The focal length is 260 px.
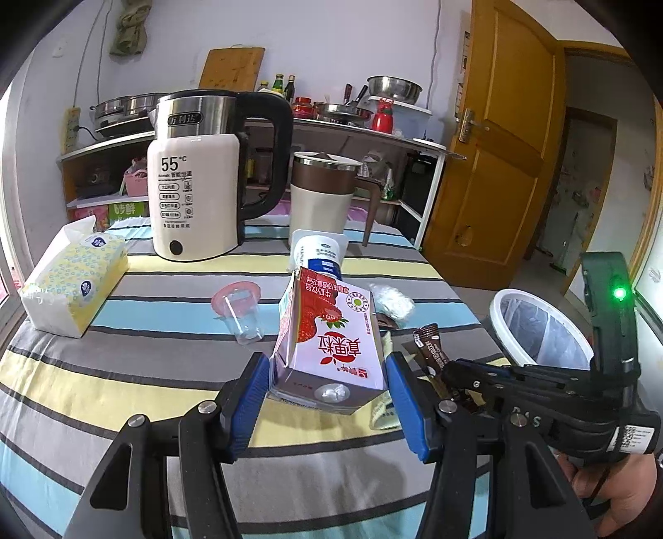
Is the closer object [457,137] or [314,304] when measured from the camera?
[314,304]

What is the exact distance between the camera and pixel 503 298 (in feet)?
1.130

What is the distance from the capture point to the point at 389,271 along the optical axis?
1.157 feet

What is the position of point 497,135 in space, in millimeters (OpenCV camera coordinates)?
(849, -772, 892)

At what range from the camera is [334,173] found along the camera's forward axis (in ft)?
0.923

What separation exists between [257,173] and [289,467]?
4.096 feet

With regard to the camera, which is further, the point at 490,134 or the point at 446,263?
the point at 446,263

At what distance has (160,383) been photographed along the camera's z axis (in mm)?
154

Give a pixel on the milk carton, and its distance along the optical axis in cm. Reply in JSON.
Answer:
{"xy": [331, 336], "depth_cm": 11.9}

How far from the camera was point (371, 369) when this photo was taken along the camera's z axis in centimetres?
11.3

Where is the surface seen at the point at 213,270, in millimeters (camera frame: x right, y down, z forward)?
(-140, -23, 289)

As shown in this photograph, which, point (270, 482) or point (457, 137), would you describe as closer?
point (270, 482)

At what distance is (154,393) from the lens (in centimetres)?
14.5

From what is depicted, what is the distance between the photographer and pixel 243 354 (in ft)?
0.647

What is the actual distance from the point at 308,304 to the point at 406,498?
0.454 feet

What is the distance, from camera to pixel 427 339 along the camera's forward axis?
20.8cm

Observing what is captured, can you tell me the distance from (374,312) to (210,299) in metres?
0.180

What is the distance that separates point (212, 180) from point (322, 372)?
265 millimetres
